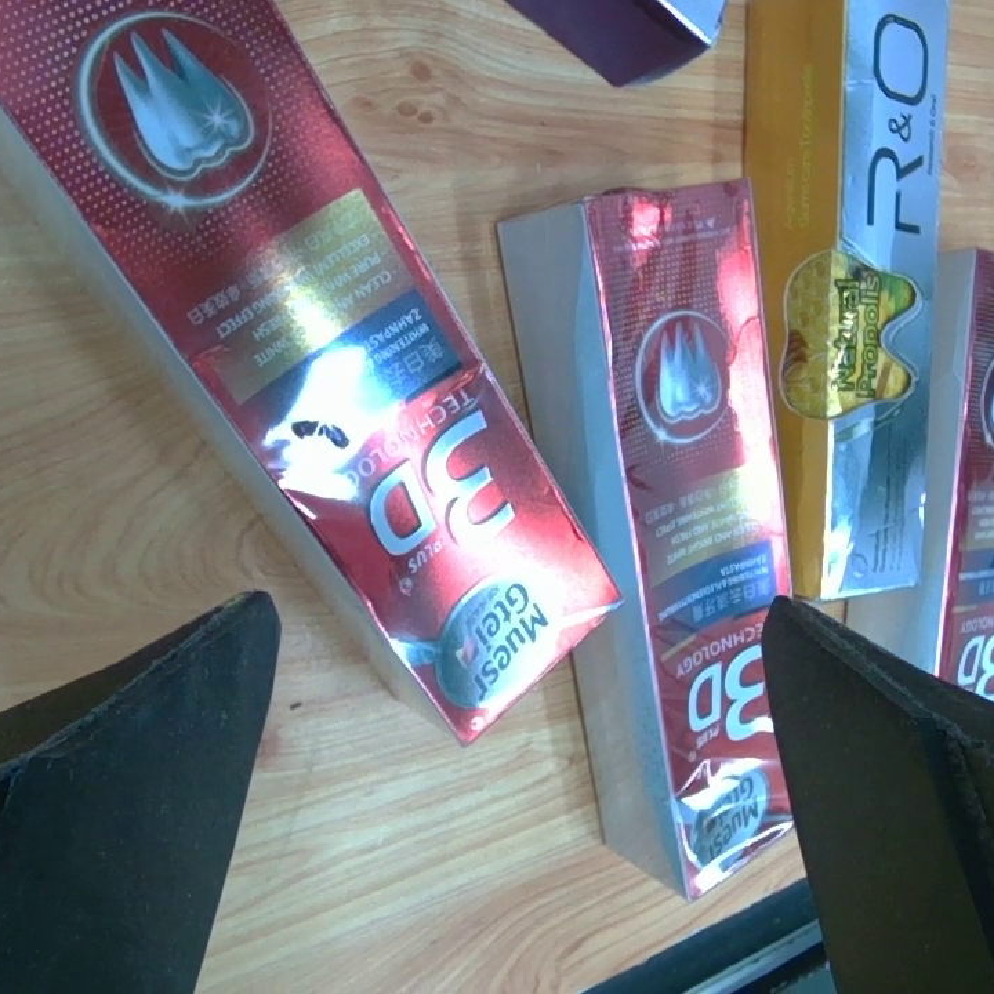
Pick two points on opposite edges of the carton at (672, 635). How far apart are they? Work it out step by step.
Real size ≈ 19.4 cm
Endpoints: (621, 190), (702, 893)
Size in the image = √((702 − 621)² + (893 − 190)²) = 708 px
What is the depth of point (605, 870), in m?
0.288
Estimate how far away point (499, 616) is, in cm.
21.4
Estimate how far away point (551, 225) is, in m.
0.222
